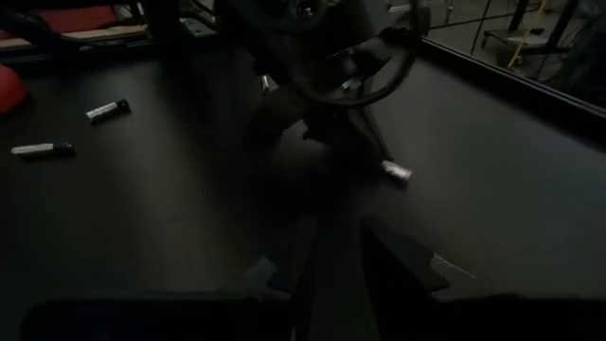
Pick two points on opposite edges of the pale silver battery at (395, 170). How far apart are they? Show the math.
Real size ≈ 2.7 cm
Endpoints: (382, 164), (409, 177)
Size in the image = √((409 − 382)² + (177 − 164)²) = 30 px
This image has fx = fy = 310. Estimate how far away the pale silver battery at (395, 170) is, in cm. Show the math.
Distance from the camera = focal length × real size / size in the image = 310 × 2.7 / 30 = 27.9 cm
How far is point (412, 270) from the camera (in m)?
0.065
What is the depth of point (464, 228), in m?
0.232
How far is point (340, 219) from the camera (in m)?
0.236
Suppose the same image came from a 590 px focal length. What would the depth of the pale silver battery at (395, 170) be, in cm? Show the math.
Distance from the camera = focal length × real size / size in the image = 590 × 2.7 / 30 = 53.1 cm
